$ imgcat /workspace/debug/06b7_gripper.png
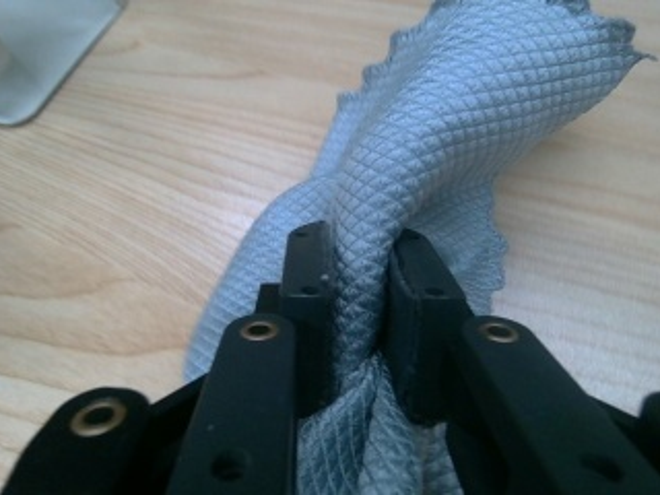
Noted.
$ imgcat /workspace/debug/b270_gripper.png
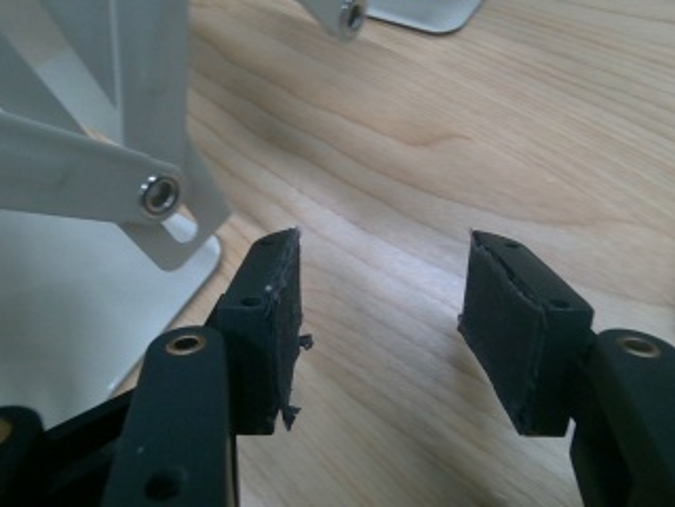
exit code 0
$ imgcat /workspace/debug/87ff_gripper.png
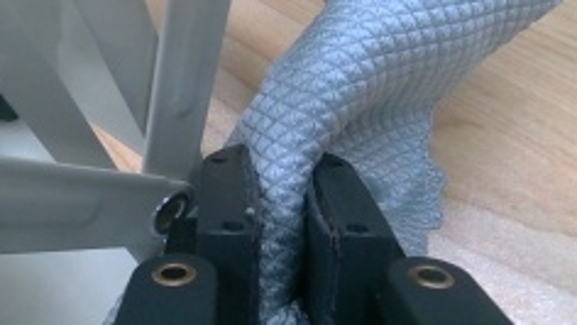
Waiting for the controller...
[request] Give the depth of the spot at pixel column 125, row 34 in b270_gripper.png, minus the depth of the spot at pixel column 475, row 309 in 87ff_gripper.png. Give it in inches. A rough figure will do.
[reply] 1
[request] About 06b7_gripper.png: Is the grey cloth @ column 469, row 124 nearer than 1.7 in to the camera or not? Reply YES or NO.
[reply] NO
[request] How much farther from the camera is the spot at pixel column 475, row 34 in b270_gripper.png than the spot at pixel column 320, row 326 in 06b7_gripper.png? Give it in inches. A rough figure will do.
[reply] 4
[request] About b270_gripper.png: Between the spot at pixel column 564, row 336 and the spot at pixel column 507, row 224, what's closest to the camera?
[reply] spot at pixel column 564, row 336
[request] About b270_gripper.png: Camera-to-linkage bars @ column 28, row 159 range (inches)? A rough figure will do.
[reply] 3
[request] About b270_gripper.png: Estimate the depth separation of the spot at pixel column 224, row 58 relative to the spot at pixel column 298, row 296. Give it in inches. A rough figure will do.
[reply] 3
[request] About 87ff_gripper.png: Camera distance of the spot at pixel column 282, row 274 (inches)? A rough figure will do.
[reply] 4
